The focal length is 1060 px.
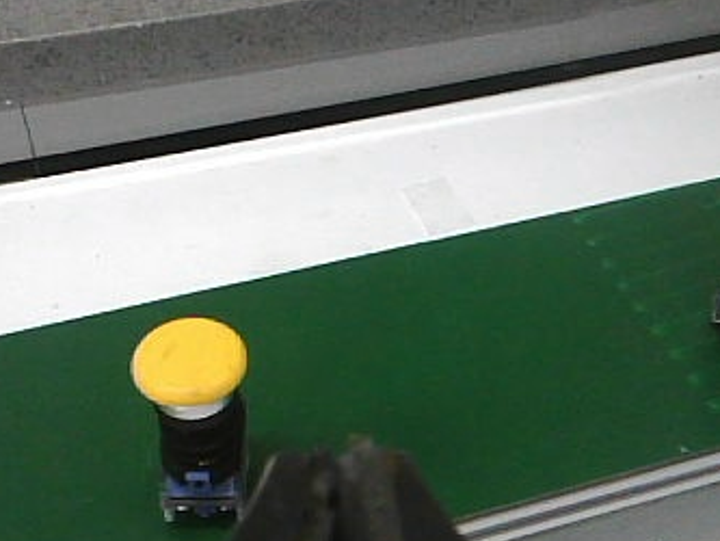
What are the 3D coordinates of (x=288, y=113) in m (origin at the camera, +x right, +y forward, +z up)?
(-0.046, 0.676, 0.100)

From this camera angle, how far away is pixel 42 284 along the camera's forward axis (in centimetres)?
57.4

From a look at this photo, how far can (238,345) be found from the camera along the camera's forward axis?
35.3cm

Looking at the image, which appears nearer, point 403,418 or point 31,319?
point 403,418

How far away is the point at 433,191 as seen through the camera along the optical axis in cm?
63.2

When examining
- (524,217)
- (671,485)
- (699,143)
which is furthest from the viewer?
(699,143)

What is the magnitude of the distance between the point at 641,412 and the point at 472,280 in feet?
0.322

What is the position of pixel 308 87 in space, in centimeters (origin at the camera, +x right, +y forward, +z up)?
(-3.3, 66.6, 11.5)

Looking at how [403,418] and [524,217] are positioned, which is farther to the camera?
[524,217]

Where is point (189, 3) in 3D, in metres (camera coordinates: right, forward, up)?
(-0.098, 0.605, 0.152)

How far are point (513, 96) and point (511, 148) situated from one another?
2.27 inches

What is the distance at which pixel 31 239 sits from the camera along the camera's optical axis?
60.2 cm

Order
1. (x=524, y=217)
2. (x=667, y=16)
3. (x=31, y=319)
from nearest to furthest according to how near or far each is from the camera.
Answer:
(x=31, y=319) → (x=524, y=217) → (x=667, y=16)

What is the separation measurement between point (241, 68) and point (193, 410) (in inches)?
12.92

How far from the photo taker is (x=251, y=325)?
0.460 meters

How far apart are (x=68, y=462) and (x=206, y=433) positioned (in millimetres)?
80

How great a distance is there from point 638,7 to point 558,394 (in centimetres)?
36.2

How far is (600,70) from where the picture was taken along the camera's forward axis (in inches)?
28.74

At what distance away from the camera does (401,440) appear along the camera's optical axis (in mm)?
414

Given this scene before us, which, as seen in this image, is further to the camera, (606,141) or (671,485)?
(606,141)

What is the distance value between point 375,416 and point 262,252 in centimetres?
19.4

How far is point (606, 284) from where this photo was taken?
476 millimetres

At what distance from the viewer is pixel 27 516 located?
0.389 m
